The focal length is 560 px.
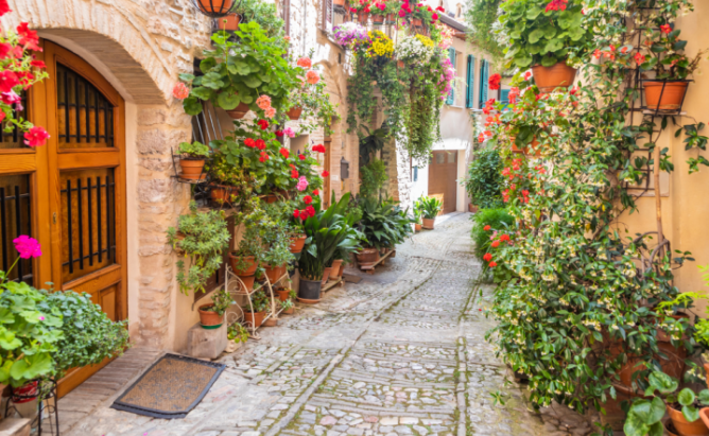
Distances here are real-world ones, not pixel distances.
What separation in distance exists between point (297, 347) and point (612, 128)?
3483 millimetres

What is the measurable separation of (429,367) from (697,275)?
2.39 metres

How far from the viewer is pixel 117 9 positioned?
152 inches

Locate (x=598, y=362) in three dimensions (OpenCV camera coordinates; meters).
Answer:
(1.51, 0.89, 3.50)

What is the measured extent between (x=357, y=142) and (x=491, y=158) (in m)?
2.93

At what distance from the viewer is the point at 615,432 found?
3.71m

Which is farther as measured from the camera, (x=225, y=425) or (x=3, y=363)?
(x=225, y=425)

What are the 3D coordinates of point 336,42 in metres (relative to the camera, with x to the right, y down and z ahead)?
(-0.31, -3.07, 9.89)

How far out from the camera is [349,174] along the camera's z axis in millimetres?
11172

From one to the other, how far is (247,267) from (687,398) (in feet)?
13.0

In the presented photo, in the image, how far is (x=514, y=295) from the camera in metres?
3.84

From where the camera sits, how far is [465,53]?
17.1m

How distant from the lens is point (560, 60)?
14.1ft

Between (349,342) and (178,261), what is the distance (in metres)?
1.93

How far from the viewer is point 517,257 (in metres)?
3.98

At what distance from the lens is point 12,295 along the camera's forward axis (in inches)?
107

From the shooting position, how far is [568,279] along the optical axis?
11.6 ft

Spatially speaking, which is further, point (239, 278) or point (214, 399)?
point (239, 278)

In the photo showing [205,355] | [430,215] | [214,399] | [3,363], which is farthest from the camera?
[430,215]

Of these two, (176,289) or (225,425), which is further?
(176,289)

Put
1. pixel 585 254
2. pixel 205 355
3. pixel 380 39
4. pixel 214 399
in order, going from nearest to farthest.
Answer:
pixel 585 254 < pixel 214 399 < pixel 205 355 < pixel 380 39

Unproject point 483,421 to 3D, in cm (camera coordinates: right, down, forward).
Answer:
(91, 143, 397)

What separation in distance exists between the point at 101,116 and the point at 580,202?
3.53 m
